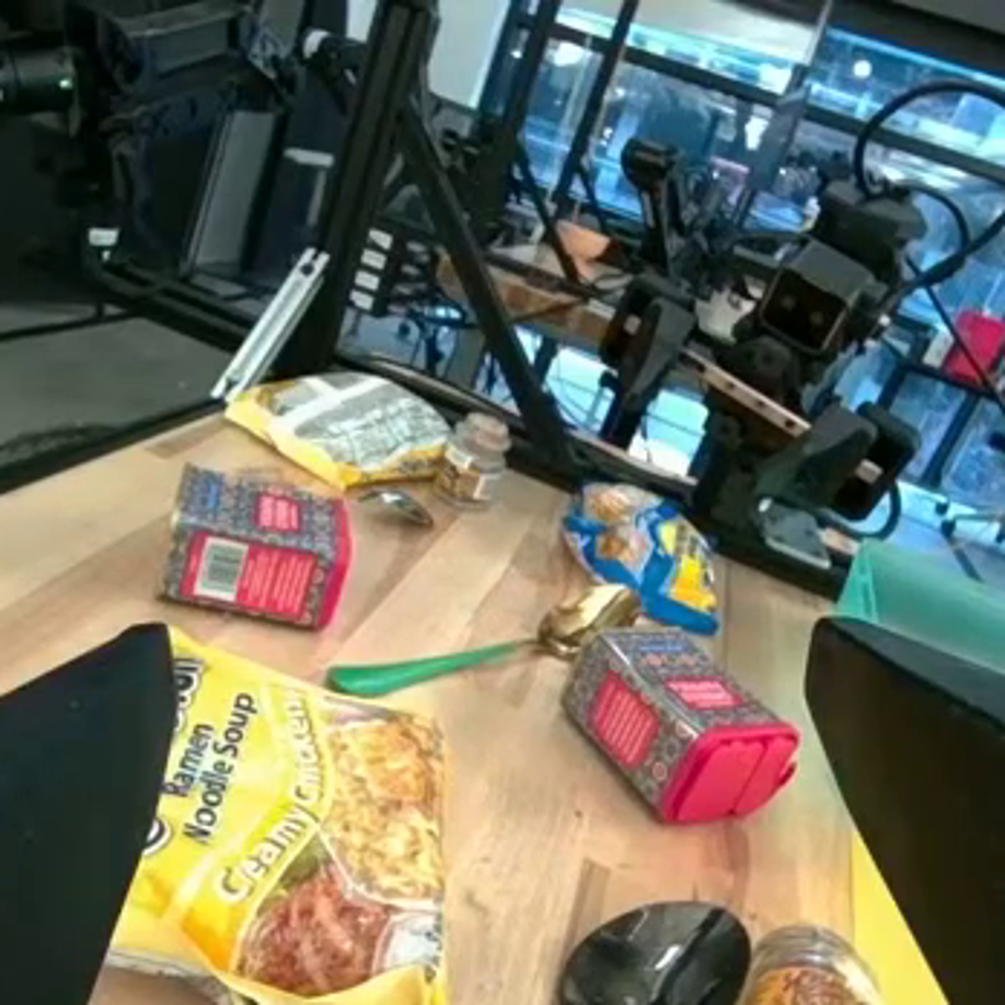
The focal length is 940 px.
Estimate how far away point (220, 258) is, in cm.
364.2
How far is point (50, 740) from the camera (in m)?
0.078
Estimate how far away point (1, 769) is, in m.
0.072
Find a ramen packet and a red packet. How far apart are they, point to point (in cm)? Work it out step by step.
Ramen packet: pixel (636, 544), depth ≈ 59.1 cm
Red packet: pixel (255, 564), depth ≈ 42.0 cm
Offset in the image plane ≈ 20.8 cm
Depth offset = 59.1 - 42.0 = 17.1 cm
Straight-line distance = sqrt(offset in the image plane^2 + depth offset^2) = sqrt(20.8^2 + 17.1^2) = 26.9 cm
